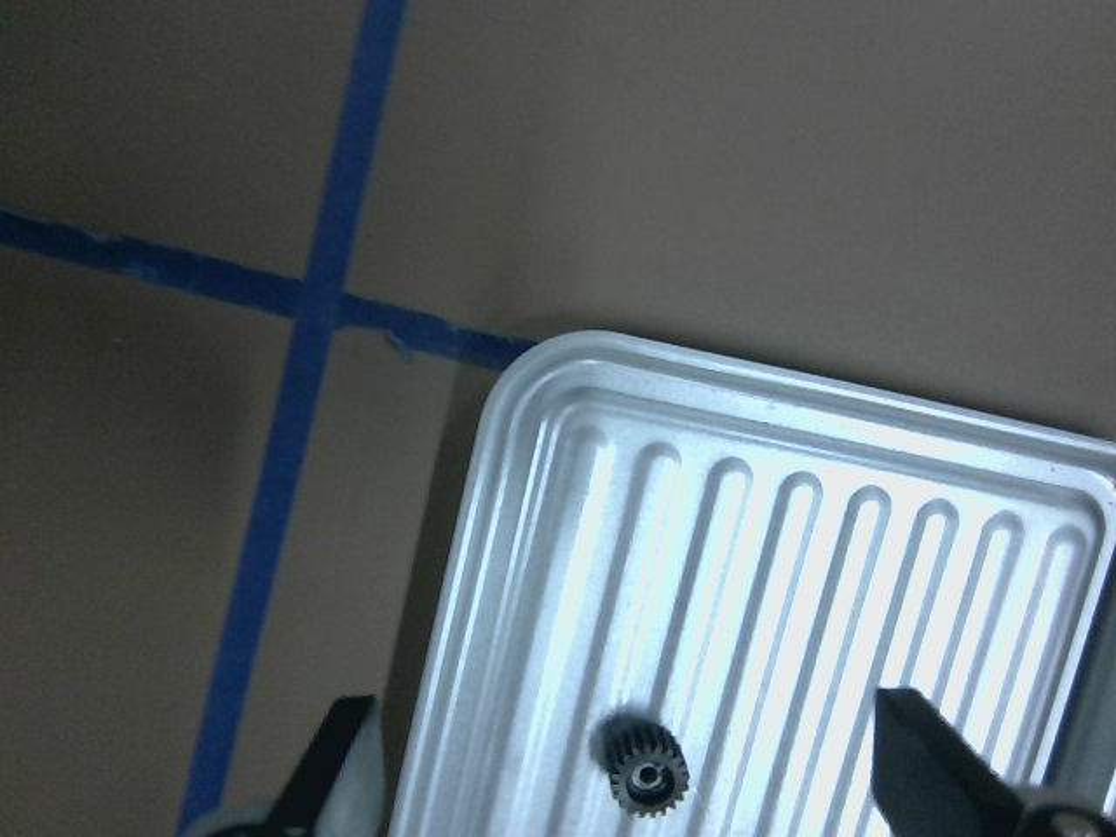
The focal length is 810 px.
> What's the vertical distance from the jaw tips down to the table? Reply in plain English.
I'd estimate 6.4 centimeters.
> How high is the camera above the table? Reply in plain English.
The camera is at 21.3 centimeters.
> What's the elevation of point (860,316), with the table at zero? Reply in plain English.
Its height is 0.0 centimeters.
